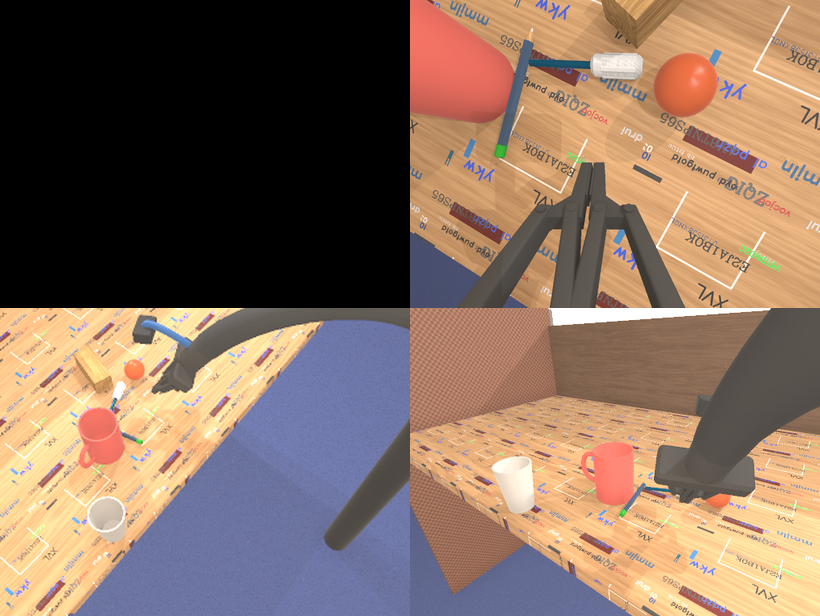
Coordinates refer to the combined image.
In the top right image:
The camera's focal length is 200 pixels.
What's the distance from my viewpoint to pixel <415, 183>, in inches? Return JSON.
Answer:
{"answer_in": 8}
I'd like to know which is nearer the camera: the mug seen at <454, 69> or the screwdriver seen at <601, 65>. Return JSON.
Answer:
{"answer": "mug"}
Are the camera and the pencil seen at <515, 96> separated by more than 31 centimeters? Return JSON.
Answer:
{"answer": false}
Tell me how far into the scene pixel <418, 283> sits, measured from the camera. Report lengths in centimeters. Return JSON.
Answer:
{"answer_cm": 112}
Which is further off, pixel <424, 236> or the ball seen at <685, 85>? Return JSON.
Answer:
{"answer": "pixel <424, 236>"}
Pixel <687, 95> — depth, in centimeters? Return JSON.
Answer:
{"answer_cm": 13}
